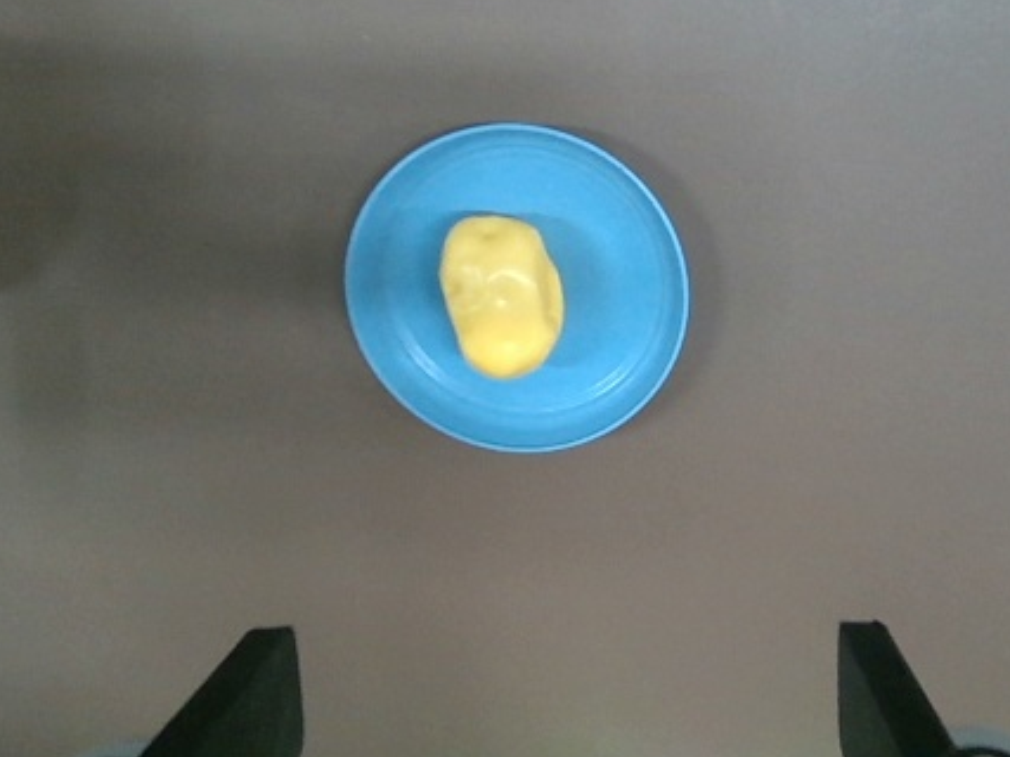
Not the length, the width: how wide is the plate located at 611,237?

200 mm

